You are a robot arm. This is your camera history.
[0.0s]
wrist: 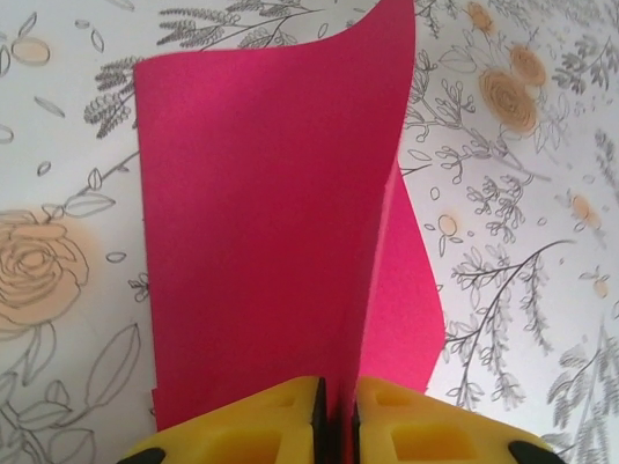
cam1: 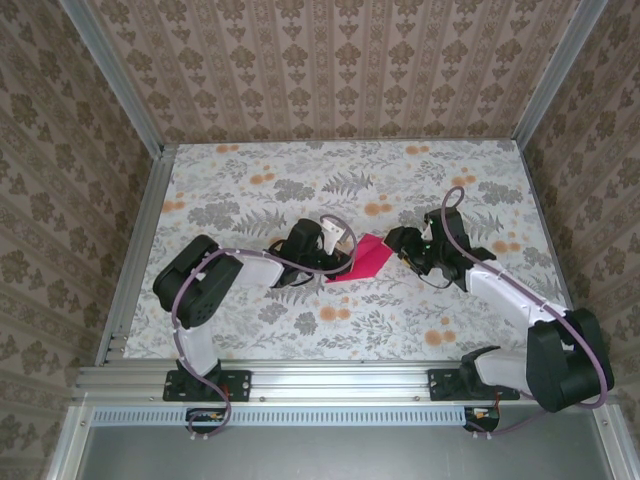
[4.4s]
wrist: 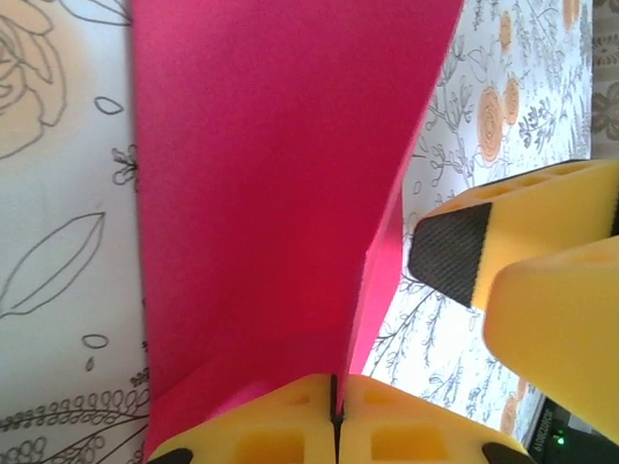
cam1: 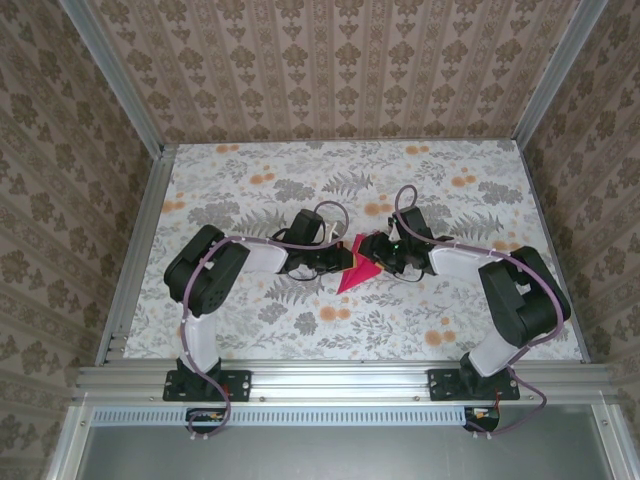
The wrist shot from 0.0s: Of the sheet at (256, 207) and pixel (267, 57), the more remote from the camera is pixel (267, 57).
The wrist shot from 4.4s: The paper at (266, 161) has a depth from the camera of 9.7 cm.
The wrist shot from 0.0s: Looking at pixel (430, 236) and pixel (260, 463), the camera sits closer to pixel (260, 463).
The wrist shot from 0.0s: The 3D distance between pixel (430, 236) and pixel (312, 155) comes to 5.6 cm.
